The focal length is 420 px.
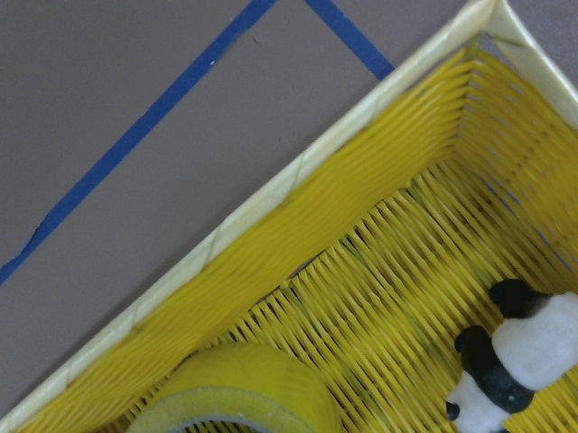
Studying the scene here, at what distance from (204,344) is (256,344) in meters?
0.029

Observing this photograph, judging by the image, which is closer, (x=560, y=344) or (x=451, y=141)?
(x=560, y=344)

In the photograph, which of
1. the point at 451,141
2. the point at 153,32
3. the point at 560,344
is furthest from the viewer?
the point at 153,32

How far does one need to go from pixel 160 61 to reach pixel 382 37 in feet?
0.405

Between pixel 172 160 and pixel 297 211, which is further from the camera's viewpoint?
pixel 172 160

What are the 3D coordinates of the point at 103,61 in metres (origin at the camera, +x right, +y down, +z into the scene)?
(-0.108, -0.089, 0.241)

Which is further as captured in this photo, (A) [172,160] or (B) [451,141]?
(A) [172,160]

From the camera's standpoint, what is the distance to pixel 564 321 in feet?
0.581

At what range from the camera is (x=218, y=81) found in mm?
233

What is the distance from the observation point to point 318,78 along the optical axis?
22.5 centimetres

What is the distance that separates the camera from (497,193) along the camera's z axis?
0.211 metres

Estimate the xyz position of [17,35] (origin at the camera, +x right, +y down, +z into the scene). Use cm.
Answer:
(-16.2, -10.7, 24.7)

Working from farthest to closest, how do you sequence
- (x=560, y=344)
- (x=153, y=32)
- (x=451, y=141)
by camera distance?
(x=153, y=32)
(x=451, y=141)
(x=560, y=344)

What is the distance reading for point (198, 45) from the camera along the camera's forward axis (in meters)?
0.233

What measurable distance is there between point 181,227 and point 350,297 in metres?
0.104

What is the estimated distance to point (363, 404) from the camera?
0.227 meters

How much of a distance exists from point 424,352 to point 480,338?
0.035 m

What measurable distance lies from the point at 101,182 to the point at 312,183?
0.142 metres

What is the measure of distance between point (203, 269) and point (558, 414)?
19.6 centimetres

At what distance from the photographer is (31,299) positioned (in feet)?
0.851

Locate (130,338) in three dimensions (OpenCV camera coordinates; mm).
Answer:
(-70, 55, 184)

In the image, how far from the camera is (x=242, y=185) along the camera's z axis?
235mm

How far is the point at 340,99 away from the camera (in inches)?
8.81
